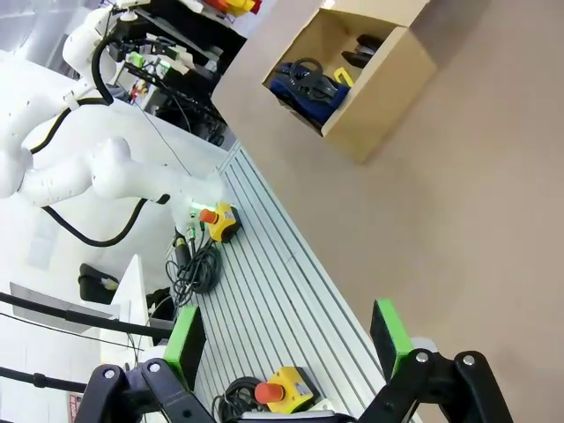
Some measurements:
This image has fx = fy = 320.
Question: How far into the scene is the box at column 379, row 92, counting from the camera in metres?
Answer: 0.358 meters

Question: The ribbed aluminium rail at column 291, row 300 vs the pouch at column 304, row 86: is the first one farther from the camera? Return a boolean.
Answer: true

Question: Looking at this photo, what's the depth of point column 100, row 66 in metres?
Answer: 0.602 meters

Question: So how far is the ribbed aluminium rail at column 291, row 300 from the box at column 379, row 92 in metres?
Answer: 0.441 meters

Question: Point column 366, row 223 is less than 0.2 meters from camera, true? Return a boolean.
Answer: false

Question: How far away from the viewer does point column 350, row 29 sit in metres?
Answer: 0.499 meters

